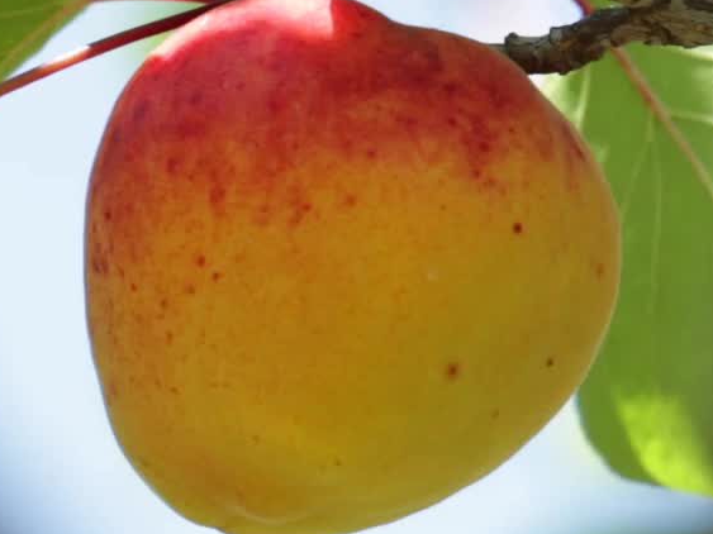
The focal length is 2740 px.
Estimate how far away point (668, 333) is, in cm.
29.3
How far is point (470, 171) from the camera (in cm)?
23.6
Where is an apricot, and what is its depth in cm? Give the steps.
Location: (338, 265)
Endpoints: (188, 513), (470, 41)
Size in the image = √((470 − 188)² + (513 − 41)²) = 550 px
True size ≈ 4.7 cm
Depth = focal length × true size ÷ size in the image = 2740 × 4.7 ÷ 550 = 23.4 cm
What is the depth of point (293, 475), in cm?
23.6
